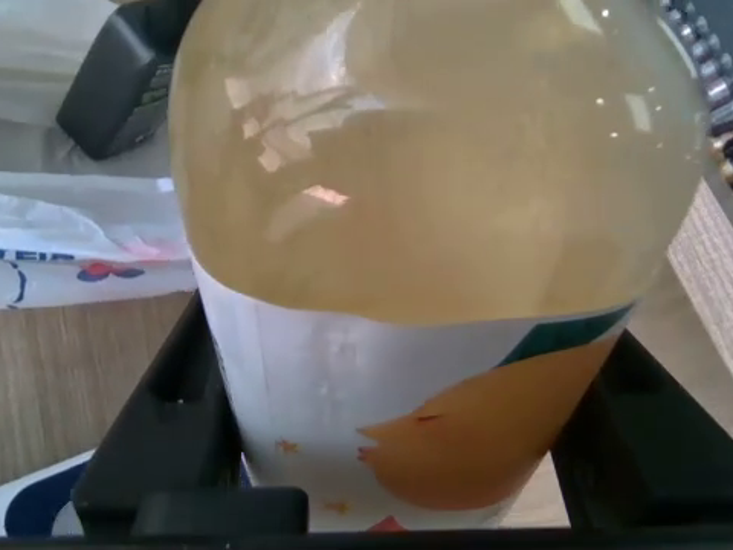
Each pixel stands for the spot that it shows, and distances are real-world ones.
| straight-line distance the point at <78, 260> to the point at <110, 275> | 2 cm |
| the point at <75, 295> vs the point at <81, 38> closest | the point at <75, 295> |
| sensor-to-point at <138, 341> distance | 27 cm |
| the point at <78, 260> distance from lens | 23 cm |
| the point at <92, 399>–the point at <81, 38> distance | 20 cm |
| the point at <110, 275> camera range | 25 cm |
| depth of the point at <92, 399> | 25 cm |
| depth at the point at <3, 43> | 25 cm |
